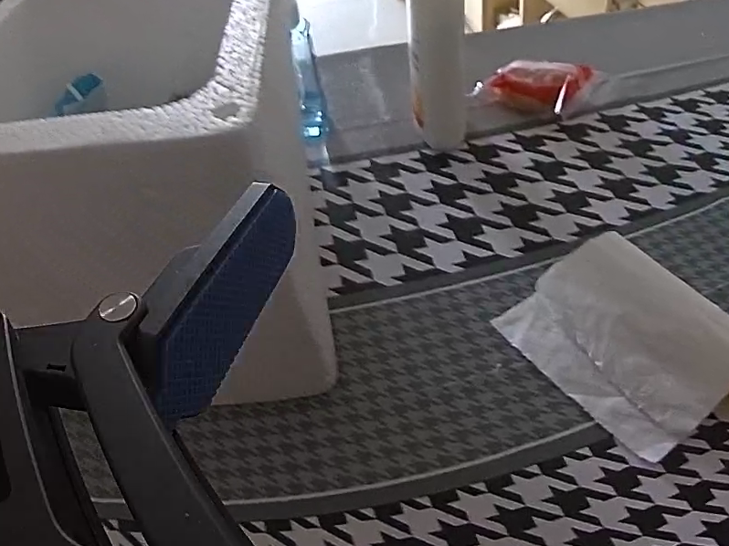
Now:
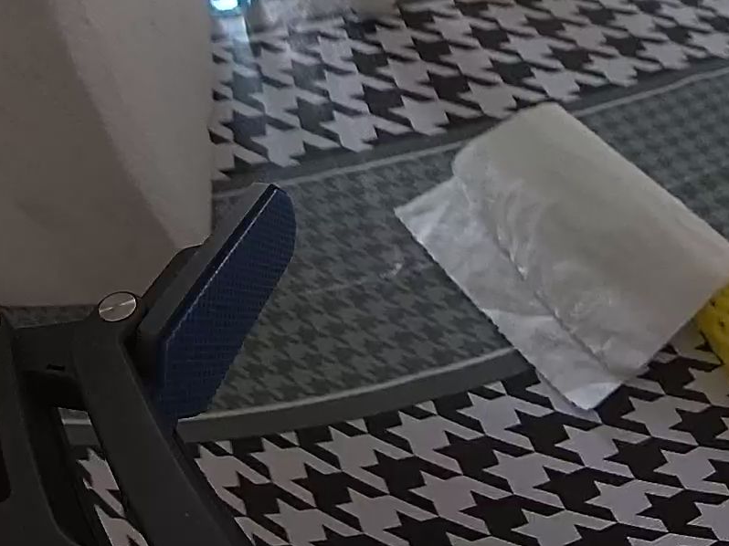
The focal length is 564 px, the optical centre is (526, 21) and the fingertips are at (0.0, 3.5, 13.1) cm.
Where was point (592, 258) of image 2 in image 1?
[653, 352]
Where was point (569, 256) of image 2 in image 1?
[636, 351]
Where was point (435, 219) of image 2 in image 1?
[524, 327]
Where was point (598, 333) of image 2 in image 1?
[660, 407]
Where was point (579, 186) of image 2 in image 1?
[640, 298]
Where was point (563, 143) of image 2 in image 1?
[624, 264]
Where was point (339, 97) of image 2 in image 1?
[427, 225]
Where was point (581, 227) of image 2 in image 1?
[644, 329]
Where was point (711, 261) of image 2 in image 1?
out of view
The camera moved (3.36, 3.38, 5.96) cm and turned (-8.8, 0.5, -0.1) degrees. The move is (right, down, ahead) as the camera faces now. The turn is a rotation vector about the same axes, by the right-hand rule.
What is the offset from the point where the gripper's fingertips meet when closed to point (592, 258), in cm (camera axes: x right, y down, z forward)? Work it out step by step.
In image 1: (653, 352)
Lens distortion: too large to triangulate
Depth ≈ 18.9 cm
Right of the camera ≈ 2.4 cm
Down from the camera ≈ 8.5 cm
Offset = (right, down, depth) − fingertips = (2.4, 8.5, 18.9) − (0.0, 3.5, 13.1) = (2.4, 5.0, 5.8) cm
Would the fingertips close on that exact spot? no
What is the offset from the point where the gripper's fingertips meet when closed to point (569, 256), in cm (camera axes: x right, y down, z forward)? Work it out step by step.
In image 1: (636, 351)
Lens distortion: too large to triangulate
Depth ≈ 19.1 cm
Right of the camera ≈ 1.6 cm
Down from the camera ≈ 8.5 cm
Offset = (right, down, depth) − fingertips = (1.6, 8.5, 19.1) − (0.0, 3.5, 13.1) = (1.6, 5.0, 6.0) cm
Would the fingertips close on that exact spot? no
